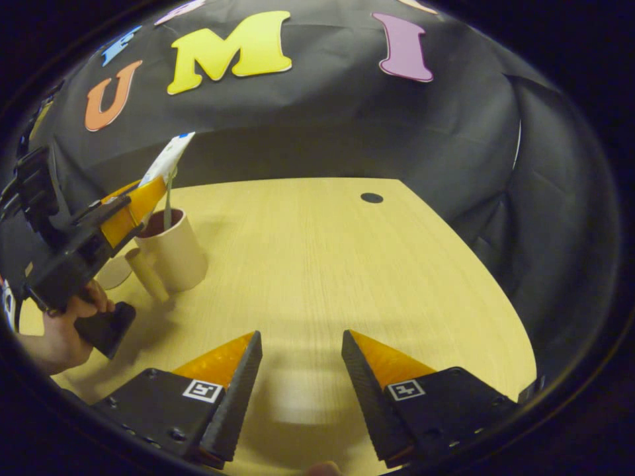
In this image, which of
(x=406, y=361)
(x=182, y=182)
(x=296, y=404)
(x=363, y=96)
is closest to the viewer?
(x=406, y=361)

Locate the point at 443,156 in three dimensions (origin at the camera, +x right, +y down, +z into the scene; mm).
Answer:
(382, -278, 512)

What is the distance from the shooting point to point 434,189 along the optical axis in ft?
1.91

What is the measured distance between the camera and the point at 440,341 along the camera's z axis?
7.70 inches

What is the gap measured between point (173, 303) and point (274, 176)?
0.45 meters

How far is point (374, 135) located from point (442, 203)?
13.10 inches

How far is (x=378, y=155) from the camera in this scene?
537 mm

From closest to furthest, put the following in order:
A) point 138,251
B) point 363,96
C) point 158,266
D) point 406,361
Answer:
point 406,361 < point 138,251 < point 158,266 < point 363,96

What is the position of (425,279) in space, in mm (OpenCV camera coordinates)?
(160, 67, 280)

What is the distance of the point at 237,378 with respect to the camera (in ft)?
0.26

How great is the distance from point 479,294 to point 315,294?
0.845 ft

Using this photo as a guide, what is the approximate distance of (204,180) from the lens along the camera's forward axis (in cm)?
53.2

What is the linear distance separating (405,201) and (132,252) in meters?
0.53

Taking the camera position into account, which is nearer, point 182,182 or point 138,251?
point 138,251

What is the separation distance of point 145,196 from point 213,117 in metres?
0.41

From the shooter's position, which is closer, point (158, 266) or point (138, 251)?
point (138, 251)

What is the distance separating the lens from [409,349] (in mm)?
191

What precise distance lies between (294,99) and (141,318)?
583mm

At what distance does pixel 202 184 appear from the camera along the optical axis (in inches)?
21.28

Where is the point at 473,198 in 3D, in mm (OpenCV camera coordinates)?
(538, -155, 570)

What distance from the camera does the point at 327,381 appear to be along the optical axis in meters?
0.16

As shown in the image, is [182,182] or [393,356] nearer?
[393,356]

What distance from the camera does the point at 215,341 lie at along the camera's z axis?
19.0 centimetres
